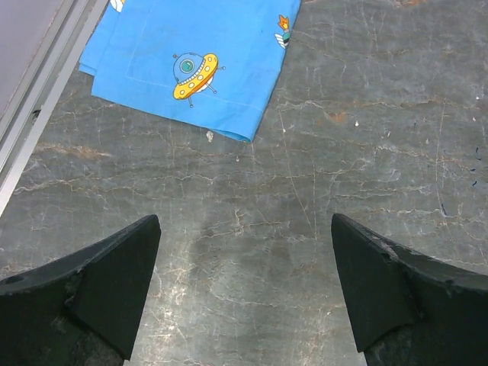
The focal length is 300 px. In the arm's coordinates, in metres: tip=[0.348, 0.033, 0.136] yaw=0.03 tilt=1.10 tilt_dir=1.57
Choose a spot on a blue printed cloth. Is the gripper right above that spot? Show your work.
Blue printed cloth: at (197, 62)
Going straight down, the gripper lands at: (238, 233)
Offset right in the picture ≈ -0.039 m
Offset up in the picture ≈ 0.160 m
Picture right, in the arm's axes = (cos(yaw), sin(yaw)) = (cos(0.03), sin(0.03)) = (1.000, 0.030)
Picture up, in the arm's axes = (-sin(yaw), cos(yaw)) = (-0.030, 1.000)
Move = offset right * picture right + offset up * picture up = -0.039 * (1.000, 0.030) + 0.160 * (-0.030, 1.000) = (-0.044, 0.159) m
Goal = tip + move = (0.348, 0.033) + (-0.044, 0.159) = (0.304, 0.192) m
Distance to move = sqrt((-0.044)^2 + 0.159^2) = 0.165 m
Lined up (within 0.02 m)? 0.165 >= 0.02, so no
